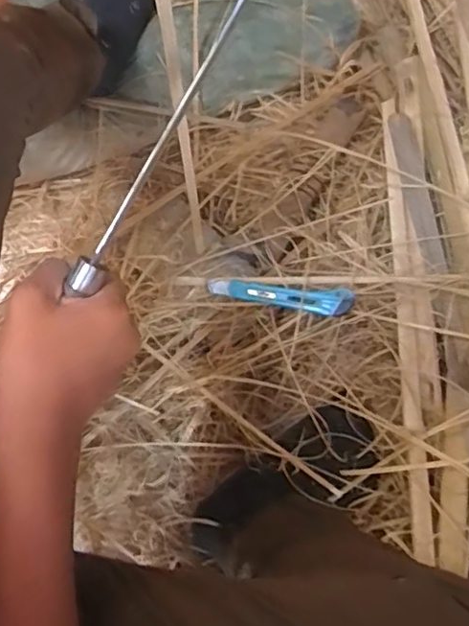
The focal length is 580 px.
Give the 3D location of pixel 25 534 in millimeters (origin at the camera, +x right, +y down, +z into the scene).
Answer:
(-117, 120, 316)

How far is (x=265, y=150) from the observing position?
0.81m

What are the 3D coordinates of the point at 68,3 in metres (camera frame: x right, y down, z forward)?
(-0.199, -0.371, 0.633)

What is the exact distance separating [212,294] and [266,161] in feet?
0.74

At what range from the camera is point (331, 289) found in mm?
705

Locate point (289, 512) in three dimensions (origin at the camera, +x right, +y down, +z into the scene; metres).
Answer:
(0.043, 0.179, 0.574)

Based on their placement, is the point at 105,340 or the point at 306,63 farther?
the point at 306,63

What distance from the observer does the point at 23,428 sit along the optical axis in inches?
13.11

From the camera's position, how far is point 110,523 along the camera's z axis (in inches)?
26.83

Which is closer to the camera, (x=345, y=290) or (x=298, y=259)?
(x=345, y=290)

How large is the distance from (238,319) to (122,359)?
355 millimetres

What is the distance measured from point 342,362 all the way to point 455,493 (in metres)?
0.17

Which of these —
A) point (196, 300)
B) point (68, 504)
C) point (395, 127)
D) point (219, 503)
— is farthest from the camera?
point (395, 127)

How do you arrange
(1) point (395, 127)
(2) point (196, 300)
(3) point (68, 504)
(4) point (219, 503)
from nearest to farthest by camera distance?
1. (3) point (68, 504)
2. (4) point (219, 503)
3. (2) point (196, 300)
4. (1) point (395, 127)

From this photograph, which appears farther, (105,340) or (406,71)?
(406,71)

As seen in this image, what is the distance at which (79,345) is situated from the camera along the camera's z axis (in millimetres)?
351

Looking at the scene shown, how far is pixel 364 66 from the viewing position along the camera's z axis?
2.817 feet

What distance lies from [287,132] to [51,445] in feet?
1.99

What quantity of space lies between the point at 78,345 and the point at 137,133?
50.7 cm

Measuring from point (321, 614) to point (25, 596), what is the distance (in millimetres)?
152

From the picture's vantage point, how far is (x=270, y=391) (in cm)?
72.3

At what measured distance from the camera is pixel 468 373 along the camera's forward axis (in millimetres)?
655

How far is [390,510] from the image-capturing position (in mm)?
677
